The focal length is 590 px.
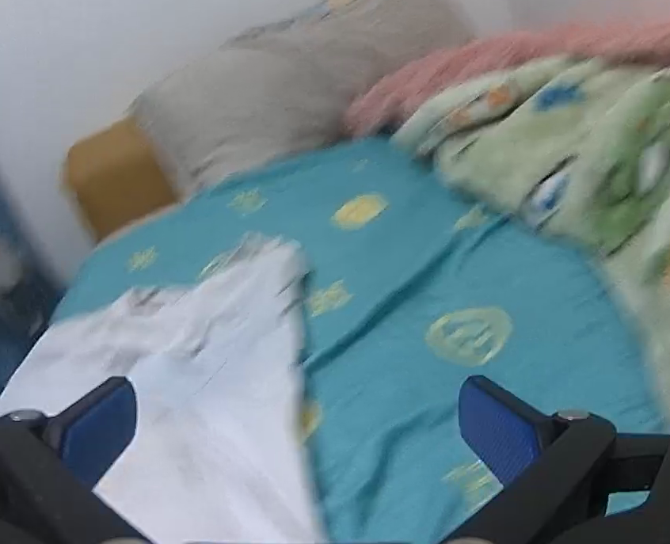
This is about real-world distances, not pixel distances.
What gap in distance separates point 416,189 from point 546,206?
0.822 ft

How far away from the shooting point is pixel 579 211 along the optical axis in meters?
0.542

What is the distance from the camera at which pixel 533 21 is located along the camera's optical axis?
46.92 inches

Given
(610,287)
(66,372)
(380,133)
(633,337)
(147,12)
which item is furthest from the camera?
(147,12)

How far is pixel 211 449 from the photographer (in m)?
0.439

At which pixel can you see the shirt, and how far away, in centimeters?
[211,356], 58.0 centimeters

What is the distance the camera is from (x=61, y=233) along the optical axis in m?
1.351

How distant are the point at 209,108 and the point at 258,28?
21.5cm

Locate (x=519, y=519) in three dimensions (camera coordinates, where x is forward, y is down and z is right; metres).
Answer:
(0.065, 0.030, 0.023)

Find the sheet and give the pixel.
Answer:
(416, 325)

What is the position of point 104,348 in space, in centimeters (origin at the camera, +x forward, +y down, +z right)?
(65.0, 9.1, -26.9)

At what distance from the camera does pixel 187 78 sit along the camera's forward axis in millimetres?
1102

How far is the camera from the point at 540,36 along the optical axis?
2.531 feet

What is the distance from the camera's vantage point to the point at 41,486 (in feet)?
0.217

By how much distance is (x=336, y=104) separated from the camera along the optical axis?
3.551 feet

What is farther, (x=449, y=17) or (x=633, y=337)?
(x=449, y=17)

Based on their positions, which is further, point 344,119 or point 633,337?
point 344,119

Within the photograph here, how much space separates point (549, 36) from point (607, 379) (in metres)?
0.561

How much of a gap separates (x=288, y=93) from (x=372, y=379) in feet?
2.351
